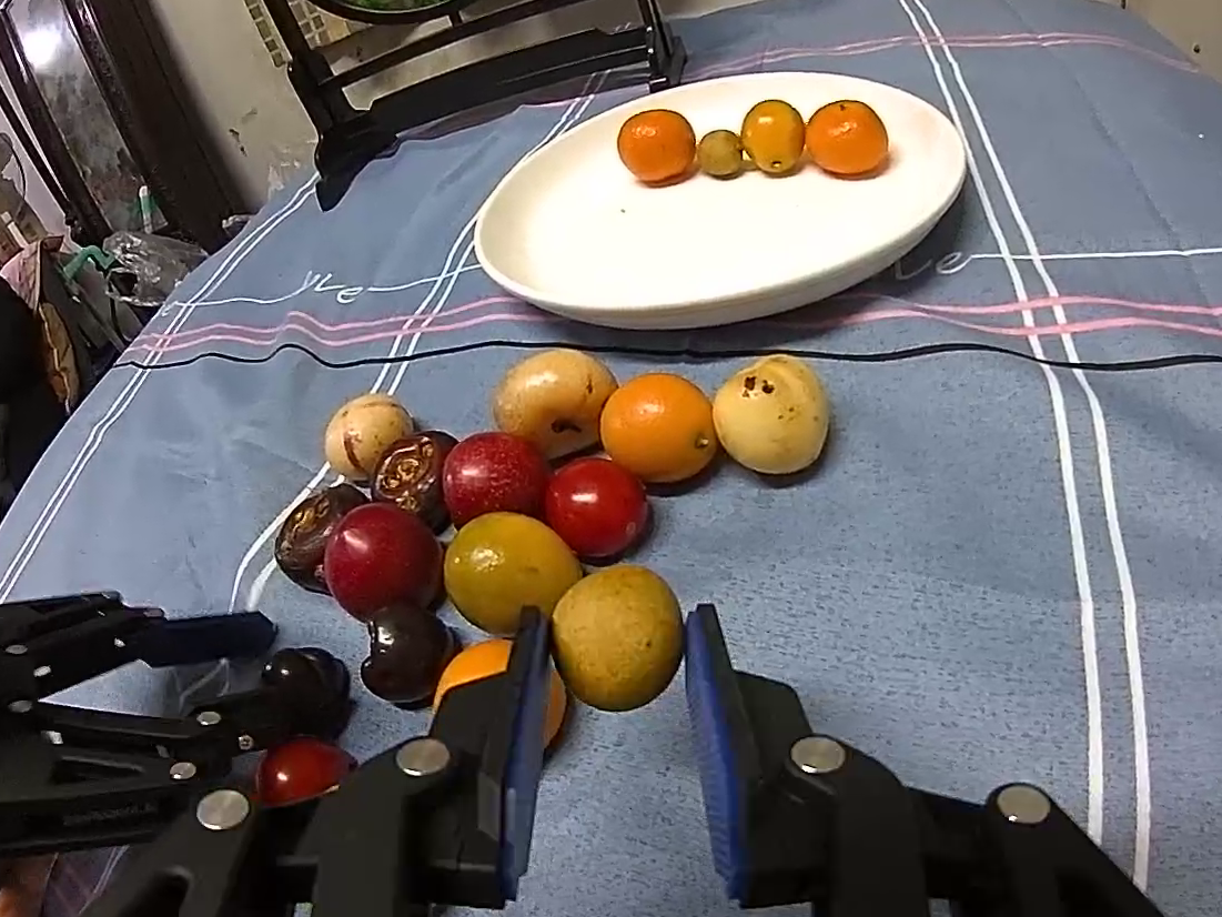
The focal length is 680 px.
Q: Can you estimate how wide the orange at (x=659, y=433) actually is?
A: 37 mm
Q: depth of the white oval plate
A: 363 mm
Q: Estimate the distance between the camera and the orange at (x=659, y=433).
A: 219 mm
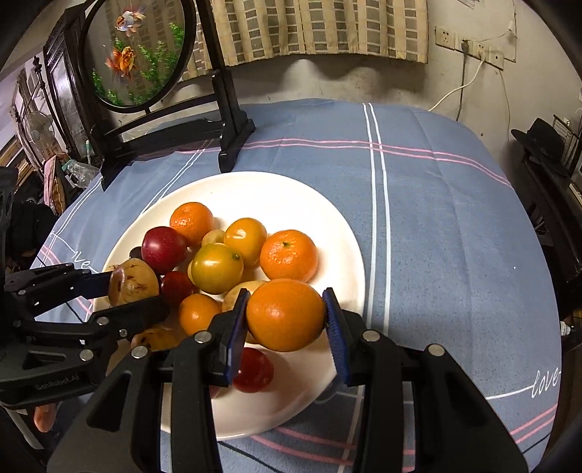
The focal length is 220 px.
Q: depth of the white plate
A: 216 mm
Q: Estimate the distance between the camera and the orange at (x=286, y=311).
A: 93 mm
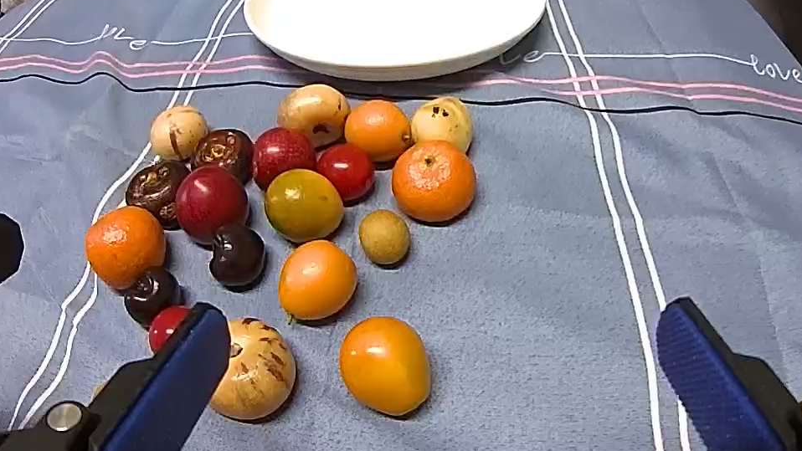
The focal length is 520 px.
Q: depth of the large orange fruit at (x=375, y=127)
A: 298 mm
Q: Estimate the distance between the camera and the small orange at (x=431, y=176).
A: 267 mm
